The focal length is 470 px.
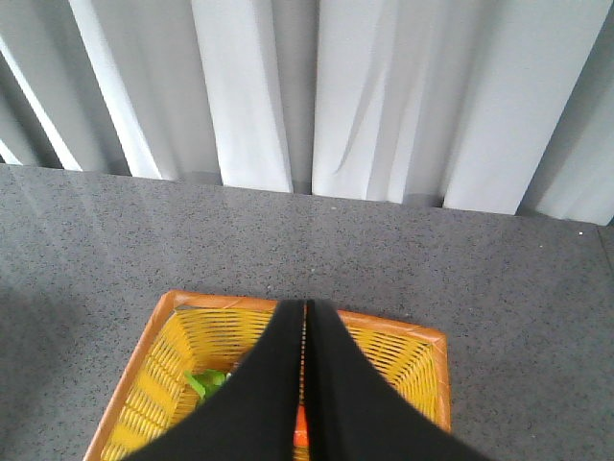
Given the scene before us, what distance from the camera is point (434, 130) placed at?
582mm

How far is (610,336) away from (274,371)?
1.890 ft

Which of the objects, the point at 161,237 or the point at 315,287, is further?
the point at 161,237

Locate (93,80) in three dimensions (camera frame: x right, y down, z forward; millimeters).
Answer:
(-266, -176, 604)

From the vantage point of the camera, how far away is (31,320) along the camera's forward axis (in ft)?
1.769

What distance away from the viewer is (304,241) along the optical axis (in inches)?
24.04

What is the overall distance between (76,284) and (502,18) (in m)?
0.544

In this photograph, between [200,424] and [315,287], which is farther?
[315,287]

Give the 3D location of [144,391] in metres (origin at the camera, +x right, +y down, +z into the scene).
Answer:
(-0.145, 0.156, 0.434)

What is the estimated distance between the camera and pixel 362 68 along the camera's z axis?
0.485m

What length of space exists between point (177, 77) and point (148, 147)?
0.106 m

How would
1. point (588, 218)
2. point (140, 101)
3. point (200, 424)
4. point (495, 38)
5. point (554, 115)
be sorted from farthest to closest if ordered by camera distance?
point (588, 218)
point (140, 101)
point (554, 115)
point (495, 38)
point (200, 424)

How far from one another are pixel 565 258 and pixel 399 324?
10.65 inches

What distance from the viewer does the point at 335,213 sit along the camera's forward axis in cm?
64.1

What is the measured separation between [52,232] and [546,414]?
2.012 ft

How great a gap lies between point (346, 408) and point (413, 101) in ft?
1.641

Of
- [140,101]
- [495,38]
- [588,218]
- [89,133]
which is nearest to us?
[495,38]

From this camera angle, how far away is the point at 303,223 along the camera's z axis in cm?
63.0

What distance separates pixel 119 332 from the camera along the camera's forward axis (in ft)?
1.735

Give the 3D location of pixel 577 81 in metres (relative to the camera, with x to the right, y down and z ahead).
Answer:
(0.287, -0.145, 0.501)

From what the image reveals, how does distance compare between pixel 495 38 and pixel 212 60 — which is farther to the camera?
pixel 212 60

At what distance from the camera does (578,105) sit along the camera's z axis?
0.522 m

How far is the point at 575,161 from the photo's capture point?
0.571 meters
